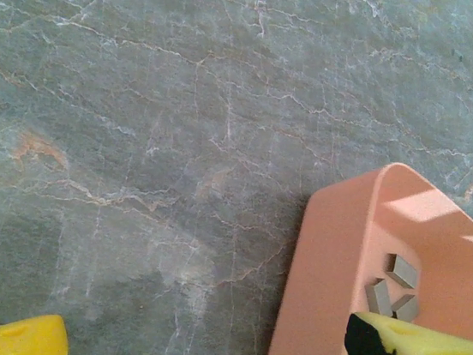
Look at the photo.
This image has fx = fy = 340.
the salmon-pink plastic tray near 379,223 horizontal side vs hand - Right
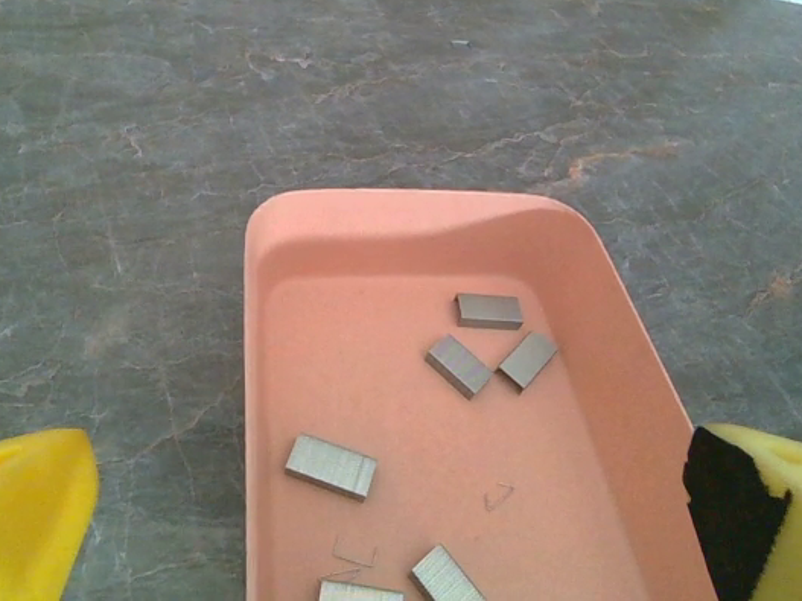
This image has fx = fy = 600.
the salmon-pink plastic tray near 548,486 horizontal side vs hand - Right
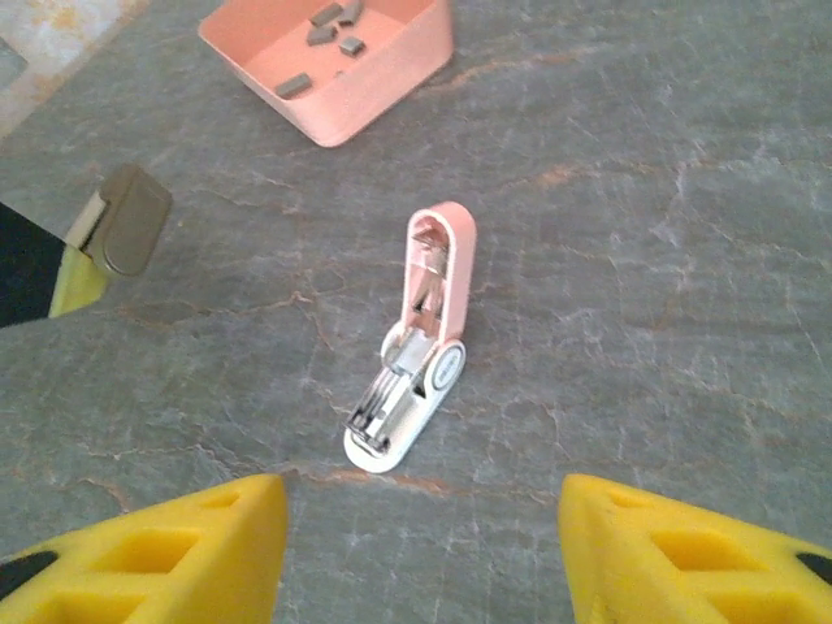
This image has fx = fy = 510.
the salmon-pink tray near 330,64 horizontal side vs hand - Left
